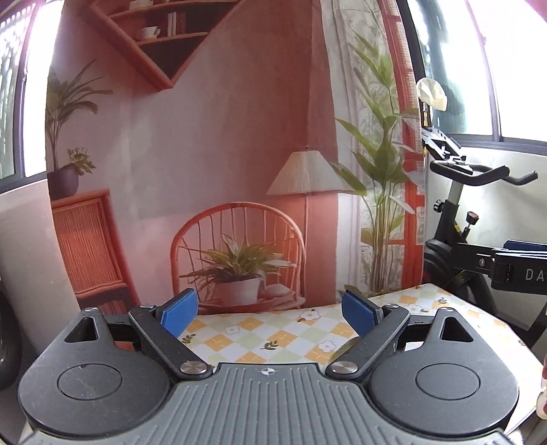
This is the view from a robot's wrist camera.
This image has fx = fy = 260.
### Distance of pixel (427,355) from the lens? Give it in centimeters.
5.8 centimetres or so.

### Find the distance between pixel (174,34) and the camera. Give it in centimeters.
The camera is 51.5 centimetres from pixel (174,34).

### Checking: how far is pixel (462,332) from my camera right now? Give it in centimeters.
That's 6.8 centimetres.

